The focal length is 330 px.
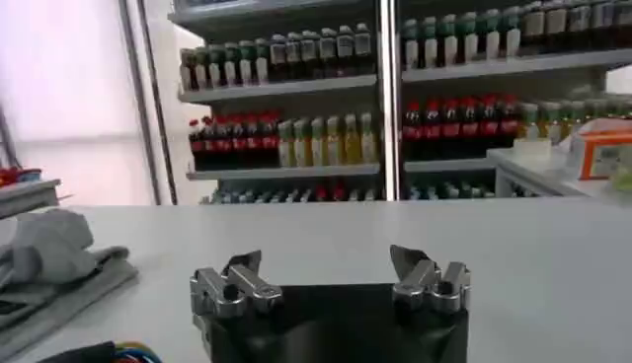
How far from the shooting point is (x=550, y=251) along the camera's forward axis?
389mm

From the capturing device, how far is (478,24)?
121.9 centimetres

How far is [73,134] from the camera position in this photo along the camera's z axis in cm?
234.7

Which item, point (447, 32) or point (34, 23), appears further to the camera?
point (34, 23)

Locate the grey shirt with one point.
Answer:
[53,252]

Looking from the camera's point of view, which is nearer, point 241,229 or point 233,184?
point 241,229

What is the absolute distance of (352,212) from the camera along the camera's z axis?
1.919ft

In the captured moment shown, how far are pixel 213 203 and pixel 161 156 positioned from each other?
87.1 centimetres

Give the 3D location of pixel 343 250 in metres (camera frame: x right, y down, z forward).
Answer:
(0.031, 0.083, 0.438)

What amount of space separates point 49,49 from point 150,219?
2.40 m

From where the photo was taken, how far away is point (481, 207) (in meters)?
0.56

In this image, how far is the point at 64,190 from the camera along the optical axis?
2483 mm

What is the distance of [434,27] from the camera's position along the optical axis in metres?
1.25

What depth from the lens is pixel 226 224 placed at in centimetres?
58.0

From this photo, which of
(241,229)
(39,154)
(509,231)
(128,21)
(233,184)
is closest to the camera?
(509,231)

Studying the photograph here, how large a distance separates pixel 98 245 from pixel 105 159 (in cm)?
218.6

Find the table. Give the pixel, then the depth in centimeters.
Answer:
(396, 237), 46.3 centimeters

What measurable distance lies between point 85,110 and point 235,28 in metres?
1.46

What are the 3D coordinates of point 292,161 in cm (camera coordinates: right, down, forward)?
(-11.7, -11.5, 143.2)
